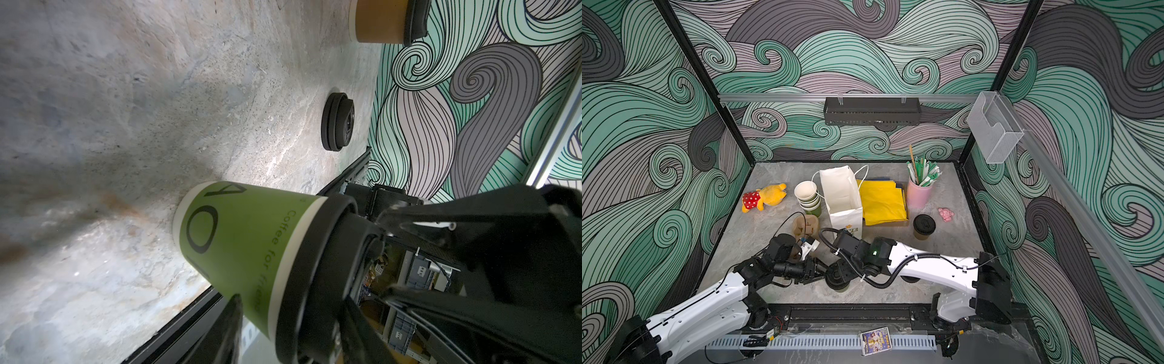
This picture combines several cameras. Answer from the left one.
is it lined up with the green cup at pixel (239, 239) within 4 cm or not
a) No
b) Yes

b)

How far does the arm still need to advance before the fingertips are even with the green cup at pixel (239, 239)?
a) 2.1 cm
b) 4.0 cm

a)

